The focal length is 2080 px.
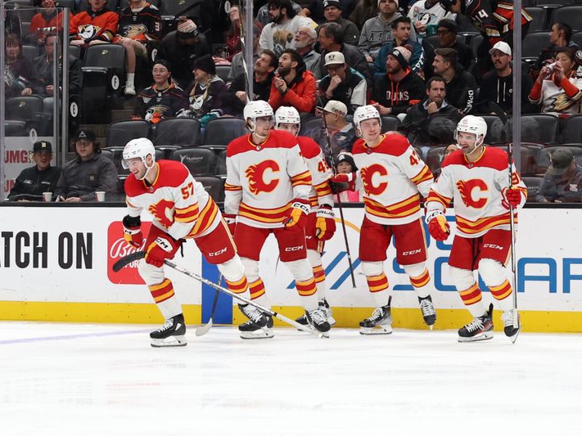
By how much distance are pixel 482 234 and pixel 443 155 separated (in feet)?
5.50

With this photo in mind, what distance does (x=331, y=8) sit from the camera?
1797 centimetres

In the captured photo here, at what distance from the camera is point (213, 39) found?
18.0m

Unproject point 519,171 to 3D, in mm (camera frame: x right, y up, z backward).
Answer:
(1541, 315, -14062)

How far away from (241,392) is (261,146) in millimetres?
4599

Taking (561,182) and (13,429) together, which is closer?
(13,429)

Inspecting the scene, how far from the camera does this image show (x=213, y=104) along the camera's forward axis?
653 inches

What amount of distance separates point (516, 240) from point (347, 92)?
2706 millimetres

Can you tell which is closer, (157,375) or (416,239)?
(157,375)

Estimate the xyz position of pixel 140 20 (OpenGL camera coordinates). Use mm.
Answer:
(-1400, 1834, -19381)

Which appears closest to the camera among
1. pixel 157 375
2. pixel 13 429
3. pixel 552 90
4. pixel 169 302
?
pixel 13 429

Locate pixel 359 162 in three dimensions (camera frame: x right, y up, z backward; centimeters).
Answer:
(46, 37, -1399)

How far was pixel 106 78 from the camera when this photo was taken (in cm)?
1803

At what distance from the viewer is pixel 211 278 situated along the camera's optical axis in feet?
49.4

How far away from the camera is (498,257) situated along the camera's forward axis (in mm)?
12679

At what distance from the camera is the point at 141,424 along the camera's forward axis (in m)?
7.55

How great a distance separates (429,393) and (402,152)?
498cm

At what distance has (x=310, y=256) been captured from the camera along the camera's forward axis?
14293mm

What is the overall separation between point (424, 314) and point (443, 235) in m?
1.21

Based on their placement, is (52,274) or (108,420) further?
(52,274)

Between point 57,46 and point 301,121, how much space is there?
8.03 ft

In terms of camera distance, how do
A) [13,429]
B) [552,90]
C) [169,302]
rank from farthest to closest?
[552,90] > [169,302] > [13,429]

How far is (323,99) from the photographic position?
1585 centimetres
